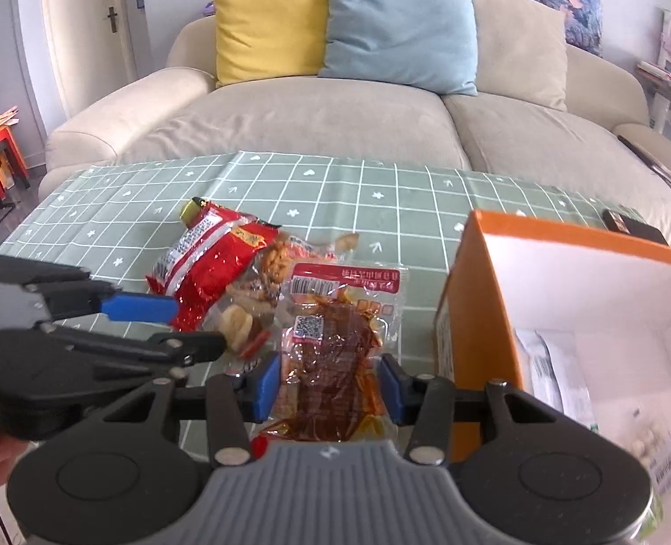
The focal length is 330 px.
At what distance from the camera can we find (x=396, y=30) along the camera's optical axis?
0.72 meters

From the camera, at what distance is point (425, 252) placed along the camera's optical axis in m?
0.33

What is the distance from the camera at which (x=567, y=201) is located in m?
0.41

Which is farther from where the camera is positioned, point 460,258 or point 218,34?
point 218,34

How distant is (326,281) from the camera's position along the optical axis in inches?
6.82

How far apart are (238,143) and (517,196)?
466mm

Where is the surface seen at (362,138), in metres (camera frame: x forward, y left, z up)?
(0.533, -0.046, 0.229)

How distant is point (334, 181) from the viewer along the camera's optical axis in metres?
0.43

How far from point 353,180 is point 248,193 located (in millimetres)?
137

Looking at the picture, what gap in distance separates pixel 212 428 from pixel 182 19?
1627 mm

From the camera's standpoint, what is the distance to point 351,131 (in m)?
0.55

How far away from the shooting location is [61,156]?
0.59m

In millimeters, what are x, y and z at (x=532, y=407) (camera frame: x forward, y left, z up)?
(69, -51, -34)

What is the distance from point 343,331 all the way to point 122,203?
0.44 metres

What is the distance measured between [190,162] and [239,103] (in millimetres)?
290

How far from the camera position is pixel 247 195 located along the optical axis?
0.41 metres

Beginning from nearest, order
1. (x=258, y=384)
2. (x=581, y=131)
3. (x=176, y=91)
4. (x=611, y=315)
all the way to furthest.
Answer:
(x=258, y=384) < (x=611, y=315) < (x=581, y=131) < (x=176, y=91)

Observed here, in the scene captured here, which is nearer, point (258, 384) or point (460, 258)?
point (258, 384)

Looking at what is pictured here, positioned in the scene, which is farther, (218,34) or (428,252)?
(218,34)

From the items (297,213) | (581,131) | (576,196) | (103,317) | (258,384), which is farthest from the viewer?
(581,131)

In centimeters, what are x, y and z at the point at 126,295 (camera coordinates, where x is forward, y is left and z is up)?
(16.7, 12.3, -1.3)

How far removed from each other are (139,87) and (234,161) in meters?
0.66

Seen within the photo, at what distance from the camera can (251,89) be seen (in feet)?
2.57
